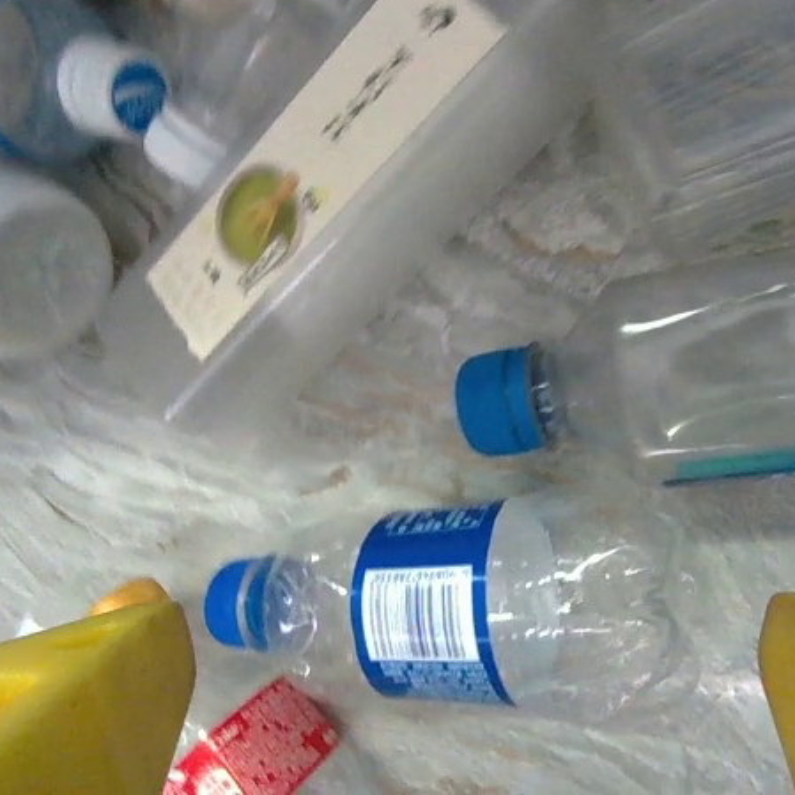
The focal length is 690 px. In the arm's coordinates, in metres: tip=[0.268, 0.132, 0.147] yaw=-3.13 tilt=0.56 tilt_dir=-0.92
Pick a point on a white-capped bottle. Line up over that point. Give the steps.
White-capped bottle: pixel (13, 64)
Where the gripper would land: (624, 481)
Error right in the image ≈ -0.188 m
Error up in the image ≈ 0.141 m
Image right, in the arm's axes = (cos(yaw), sin(yaw)) = (cos(-3.13), sin(-3.13)) = (-1.000, -0.012)
Image up, in the arm's axes = (-sin(yaw), cos(yaw)) = (0.012, -1.000)
Move = error right × image right + error up × image up = -0.188 × (-1.000, -0.012) + 0.141 × (0.012, -1.000) = (0.190, -0.139) m
Goal = tip + move = (0.268, 0.132) + (0.190, -0.139) = (0.458, -0.007) m
Length of the move = √(0.190² + (-0.139)²) = 0.235 m
Lined up to begin with (within 0.02 m)? 0.235 ≥ 0.02, so no
